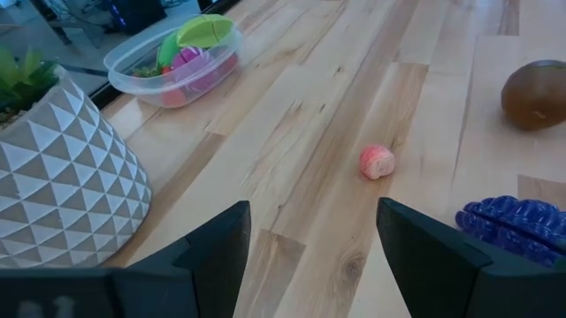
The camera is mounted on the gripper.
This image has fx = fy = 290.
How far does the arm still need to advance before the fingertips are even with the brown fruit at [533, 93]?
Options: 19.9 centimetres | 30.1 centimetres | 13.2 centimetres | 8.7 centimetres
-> 13.2 centimetres
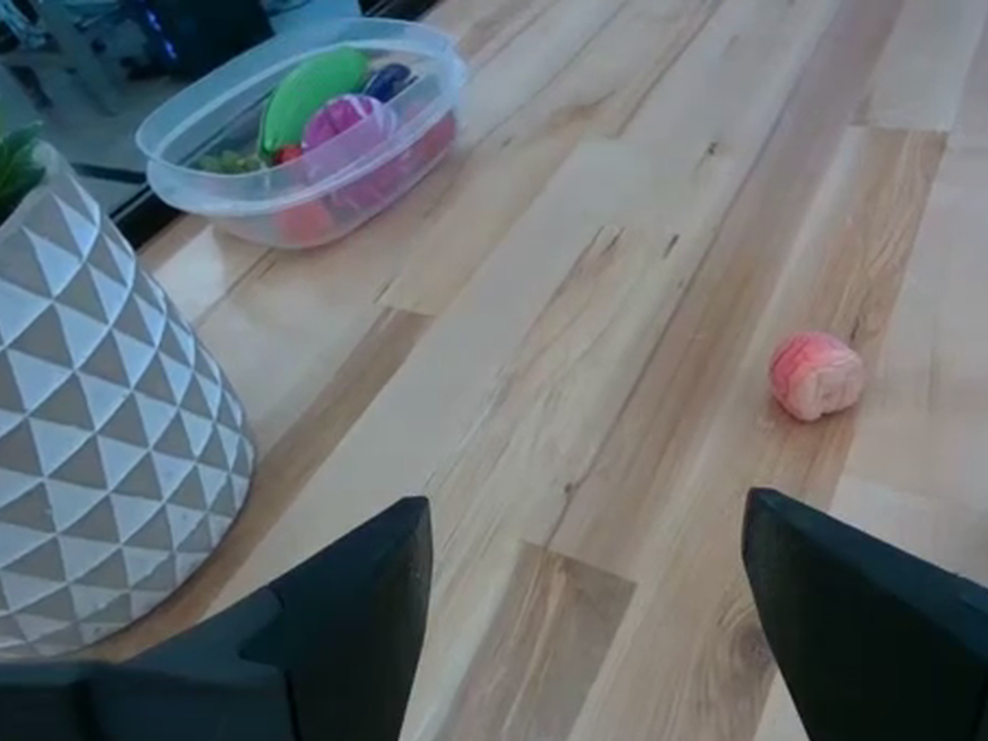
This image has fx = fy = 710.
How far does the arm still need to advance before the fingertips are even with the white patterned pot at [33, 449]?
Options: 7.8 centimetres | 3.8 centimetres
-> 7.8 centimetres
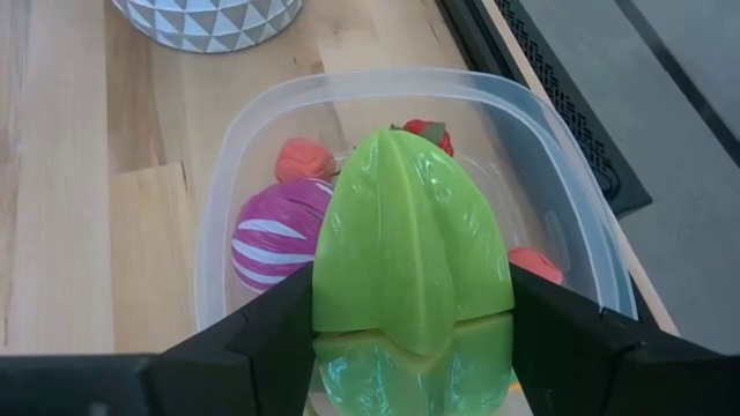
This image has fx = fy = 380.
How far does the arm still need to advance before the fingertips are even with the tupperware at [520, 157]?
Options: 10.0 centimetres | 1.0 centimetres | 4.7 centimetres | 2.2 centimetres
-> 10.0 centimetres
